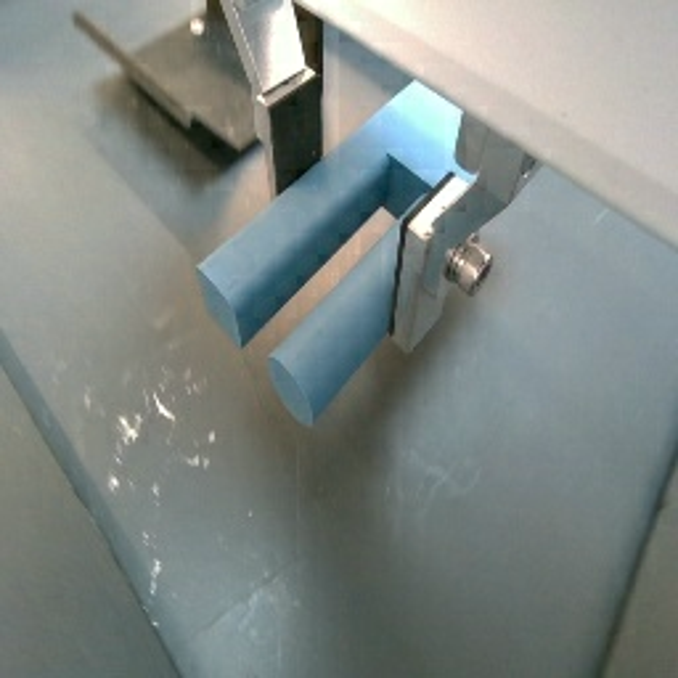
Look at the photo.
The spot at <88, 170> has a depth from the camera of 25 cm.
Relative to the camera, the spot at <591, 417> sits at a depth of 19 cm.
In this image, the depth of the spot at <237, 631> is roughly 15 cm.
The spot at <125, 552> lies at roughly 16 cm from the camera.
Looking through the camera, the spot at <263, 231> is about 14 cm away.
